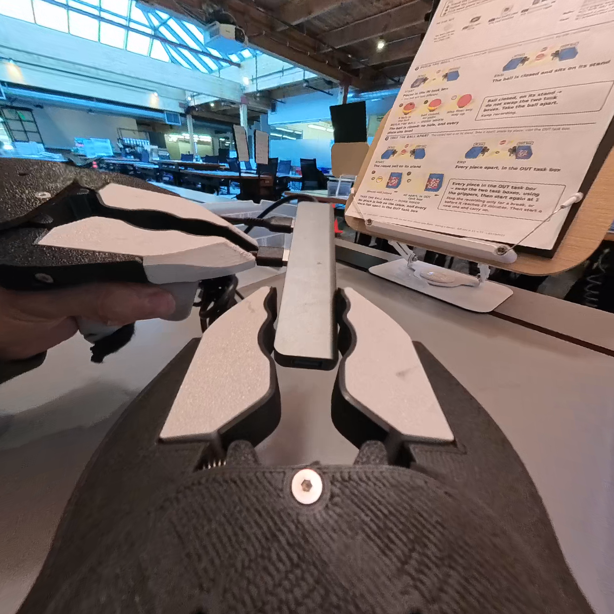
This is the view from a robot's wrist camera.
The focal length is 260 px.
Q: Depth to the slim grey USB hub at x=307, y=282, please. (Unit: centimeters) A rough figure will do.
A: ~14 cm
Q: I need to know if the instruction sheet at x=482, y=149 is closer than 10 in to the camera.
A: No
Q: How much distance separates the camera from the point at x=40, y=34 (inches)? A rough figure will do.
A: ~176 in
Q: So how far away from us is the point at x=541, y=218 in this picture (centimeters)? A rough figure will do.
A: ~31 cm
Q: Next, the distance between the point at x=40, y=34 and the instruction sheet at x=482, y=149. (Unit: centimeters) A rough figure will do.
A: ~782 cm
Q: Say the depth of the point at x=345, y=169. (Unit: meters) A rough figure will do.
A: ~1.98 m
